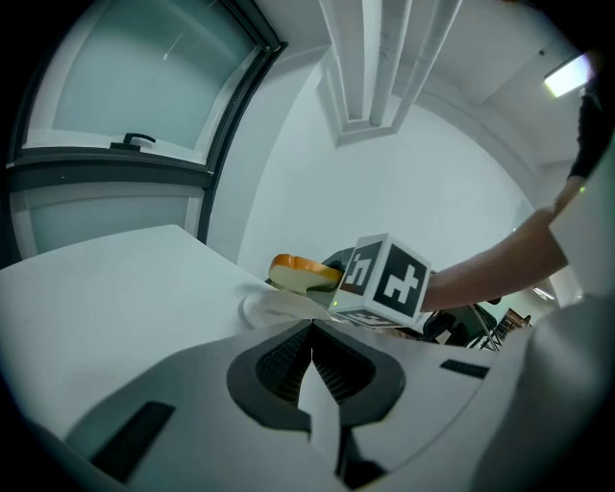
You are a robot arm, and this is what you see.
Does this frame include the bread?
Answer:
yes
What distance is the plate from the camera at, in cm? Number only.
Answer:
25.5
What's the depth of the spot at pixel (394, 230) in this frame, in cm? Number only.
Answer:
134.5
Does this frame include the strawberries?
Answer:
no
